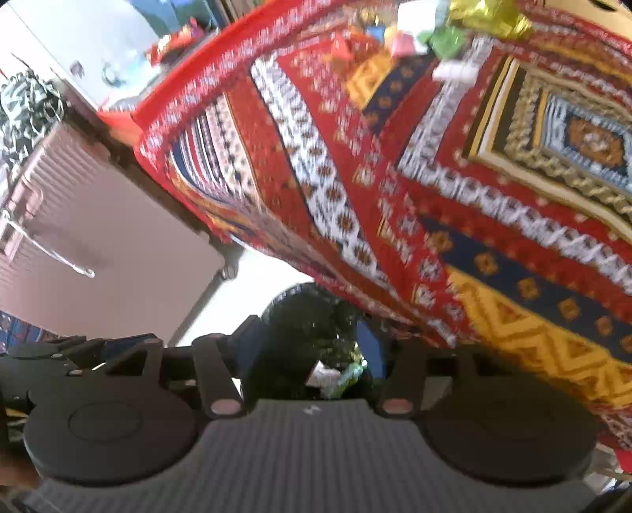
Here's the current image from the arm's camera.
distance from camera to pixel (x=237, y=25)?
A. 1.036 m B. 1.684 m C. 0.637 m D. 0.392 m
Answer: D. 0.392 m
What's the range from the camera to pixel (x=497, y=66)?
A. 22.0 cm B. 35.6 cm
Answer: A. 22.0 cm
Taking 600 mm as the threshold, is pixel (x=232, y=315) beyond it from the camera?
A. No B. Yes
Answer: B. Yes
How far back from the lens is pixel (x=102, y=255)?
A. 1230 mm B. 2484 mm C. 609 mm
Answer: C. 609 mm
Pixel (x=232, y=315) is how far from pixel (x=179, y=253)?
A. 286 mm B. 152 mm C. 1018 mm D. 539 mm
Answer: A. 286 mm
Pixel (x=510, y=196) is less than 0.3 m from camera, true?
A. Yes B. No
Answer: A. Yes
